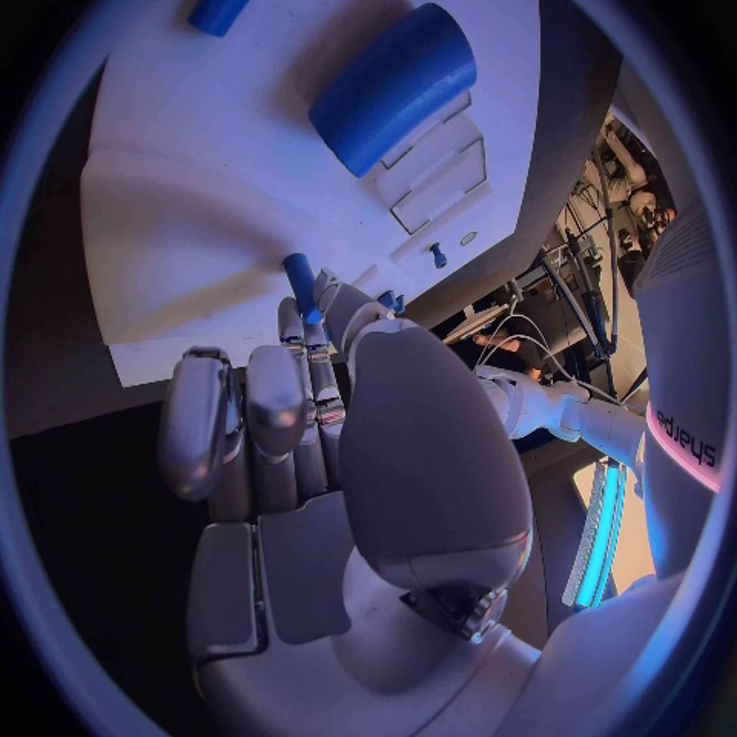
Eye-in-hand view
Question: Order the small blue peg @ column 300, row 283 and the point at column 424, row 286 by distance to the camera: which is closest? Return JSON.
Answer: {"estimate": "small blue peg @ column 300, row 283"}

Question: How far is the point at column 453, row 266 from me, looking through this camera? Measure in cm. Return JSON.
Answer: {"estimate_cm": 27.6}

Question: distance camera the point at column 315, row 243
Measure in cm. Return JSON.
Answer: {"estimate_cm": 13.9}

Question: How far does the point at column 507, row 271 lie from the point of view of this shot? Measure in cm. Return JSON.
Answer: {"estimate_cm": 44.7}

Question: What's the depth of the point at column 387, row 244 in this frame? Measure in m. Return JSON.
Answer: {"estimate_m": 0.177}

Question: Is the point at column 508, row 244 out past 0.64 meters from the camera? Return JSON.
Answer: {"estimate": false}

